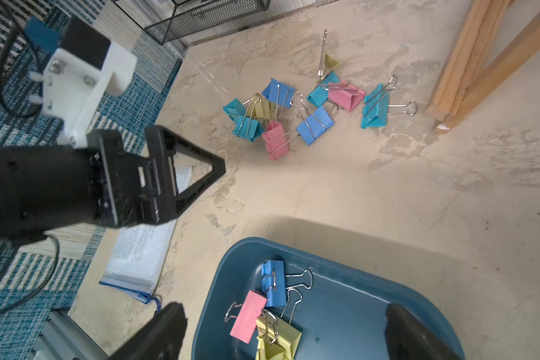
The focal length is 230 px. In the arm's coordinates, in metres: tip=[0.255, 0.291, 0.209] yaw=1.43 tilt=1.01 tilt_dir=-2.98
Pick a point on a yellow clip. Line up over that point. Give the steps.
Yellow clip: at (288, 337)
Going straight down, the gripper lands at: (360, 316)
Gap right in the picture ≈ -0.078 m
Gap up in the picture ≈ -0.020 m
Picture right, in the arm's axes = (cos(yaw), sin(yaw)) = (cos(1.43), sin(1.43)) = (0.140, 0.990)
Picture up, in the arm's axes = (-sin(yaw), cos(yaw)) = (-0.990, 0.140)
Move = gap right · picture right + gap up · picture up = -0.078 · (0.140, 0.990) + (-0.020) · (-0.990, 0.140) = (0.009, -0.080) m
Goal = tip + move = (0.255, 0.291) + (0.009, -0.080) = (0.264, 0.211) m
Length of the move = √(0.009² + (-0.080)²) = 0.081 m
Lined up before the move (within 0.02 m)? 0.081 ≥ 0.02, so no
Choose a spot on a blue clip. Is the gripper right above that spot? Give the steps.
Blue clip: at (273, 270)
Going straight down, the gripper lands at: (360, 316)
Gap right in the picture ≈ -0.097 m
Gap up in the picture ≈ 0.049 m
Picture right, in the arm's axes = (cos(yaw), sin(yaw)) = (cos(1.43), sin(1.43)) = (0.140, 0.990)
Picture up, in the arm's axes = (-sin(yaw), cos(yaw)) = (-0.990, 0.140)
Move = gap right · picture right + gap up · picture up = -0.097 · (0.140, 0.990) + 0.049 · (-0.990, 0.140) = (-0.062, -0.089) m
Goal = tip + move = (0.255, 0.291) + (-0.062, -0.089) = (0.193, 0.202) m
Length of the move = √((-0.062)² + (-0.089)²) = 0.108 m
Lined up (within 0.02 m)? 0.108 ≥ 0.02, so no
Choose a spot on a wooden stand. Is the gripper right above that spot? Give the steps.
Wooden stand: at (464, 86)
Going straight down, the gripper lands at: (360, 316)
Gap right in the picture ≈ 0.146 m
Gap up in the picture ≈ 0.203 m
Picture right, in the arm's axes = (cos(yaw), sin(yaw)) = (cos(1.43), sin(1.43)) = (0.140, 0.990)
Picture up, in the arm's axes = (-sin(yaw), cos(yaw)) = (-0.990, 0.140)
Move = gap right · picture right + gap up · picture up = 0.146 · (0.140, 0.990) + 0.203 · (-0.990, 0.140) = (-0.181, 0.173) m
Goal = tip + move = (0.255, 0.291) + (-0.181, 0.173) = (0.074, 0.464) m
Length of the move = √((-0.181)² + 0.173²) = 0.250 m
Lined up (within 0.02 m)? 0.250 ≥ 0.02, so no
